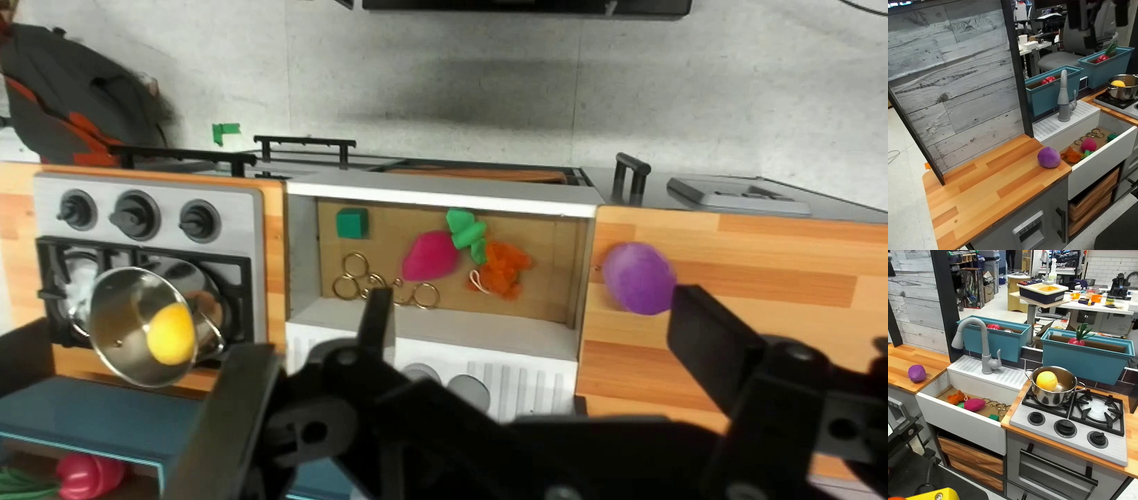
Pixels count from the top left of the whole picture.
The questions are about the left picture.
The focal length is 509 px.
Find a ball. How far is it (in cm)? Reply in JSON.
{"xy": [638, 278], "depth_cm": 45.0}
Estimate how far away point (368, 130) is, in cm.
112.8
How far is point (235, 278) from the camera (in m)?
0.58
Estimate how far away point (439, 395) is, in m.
0.09
